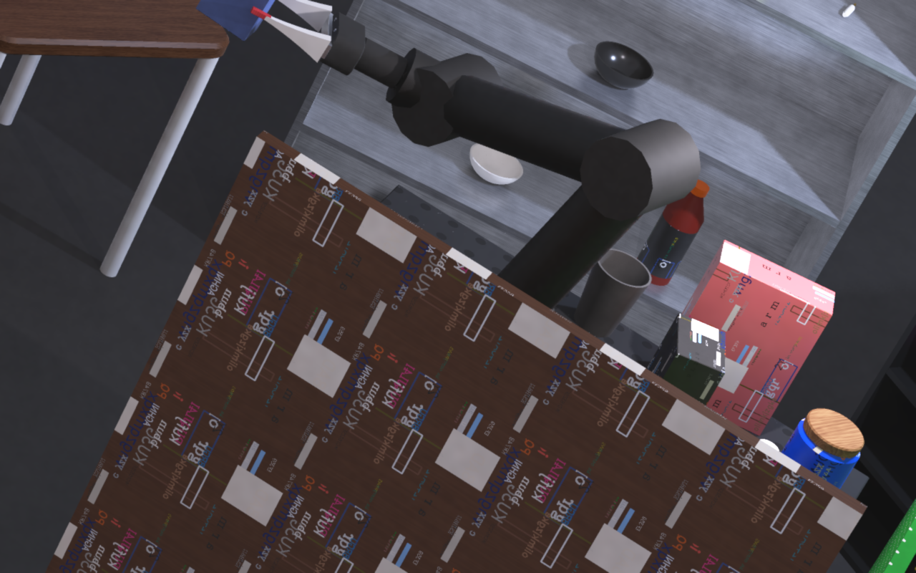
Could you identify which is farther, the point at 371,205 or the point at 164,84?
the point at 164,84

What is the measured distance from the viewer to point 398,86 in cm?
482.1

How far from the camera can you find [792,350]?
486.7cm

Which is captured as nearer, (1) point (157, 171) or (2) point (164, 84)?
(1) point (157, 171)

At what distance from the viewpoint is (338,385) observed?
4.13 metres

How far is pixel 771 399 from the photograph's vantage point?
16.103 feet

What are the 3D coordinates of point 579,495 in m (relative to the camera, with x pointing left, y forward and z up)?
(-0.131, 4.069, -0.225)

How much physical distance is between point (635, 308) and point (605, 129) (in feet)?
5.90

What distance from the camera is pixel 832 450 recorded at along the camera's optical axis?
4747mm

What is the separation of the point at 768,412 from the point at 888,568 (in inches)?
28.46

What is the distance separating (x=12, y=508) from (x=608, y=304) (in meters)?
0.96

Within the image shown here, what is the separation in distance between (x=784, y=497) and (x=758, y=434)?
37.79 inches

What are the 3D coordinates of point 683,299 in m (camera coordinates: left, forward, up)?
(-0.358, 6.002, -0.021)

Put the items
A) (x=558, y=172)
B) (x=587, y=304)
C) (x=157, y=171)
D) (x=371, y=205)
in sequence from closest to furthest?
(x=371, y=205) → (x=558, y=172) → (x=587, y=304) → (x=157, y=171)

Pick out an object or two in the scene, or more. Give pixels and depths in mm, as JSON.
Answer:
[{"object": "cup", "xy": [610, 292], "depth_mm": 4916}]

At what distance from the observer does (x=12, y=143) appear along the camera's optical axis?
19.936 feet

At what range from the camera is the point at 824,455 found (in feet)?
15.59

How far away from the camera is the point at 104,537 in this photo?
4318mm
